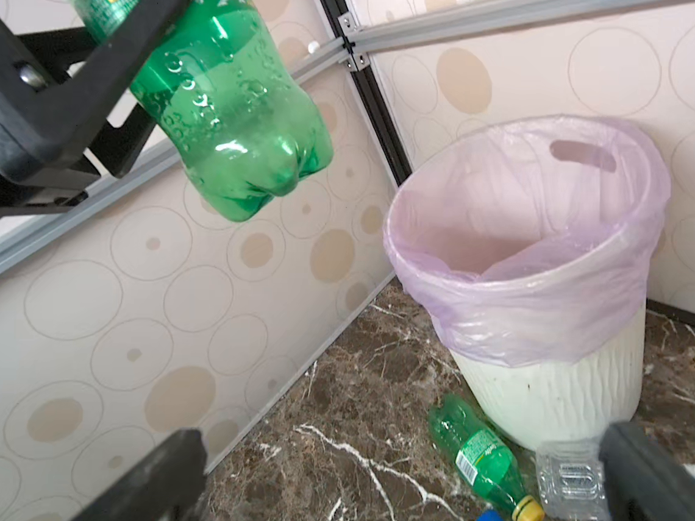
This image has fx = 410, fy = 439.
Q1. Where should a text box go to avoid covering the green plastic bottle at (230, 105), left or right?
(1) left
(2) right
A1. 2

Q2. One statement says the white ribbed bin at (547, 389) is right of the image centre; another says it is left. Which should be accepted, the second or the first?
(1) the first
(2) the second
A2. 1

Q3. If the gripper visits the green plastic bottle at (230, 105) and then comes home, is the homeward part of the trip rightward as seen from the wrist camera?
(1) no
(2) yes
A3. 2

